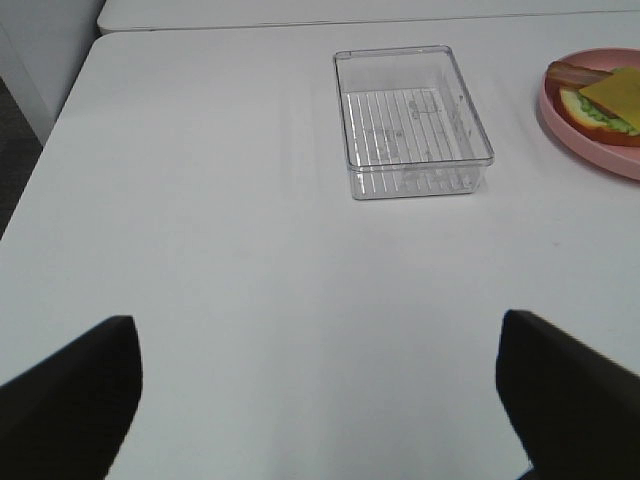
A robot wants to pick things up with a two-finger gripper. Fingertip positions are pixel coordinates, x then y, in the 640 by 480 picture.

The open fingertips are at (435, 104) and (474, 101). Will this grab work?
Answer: Yes

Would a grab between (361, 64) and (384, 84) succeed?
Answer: Yes

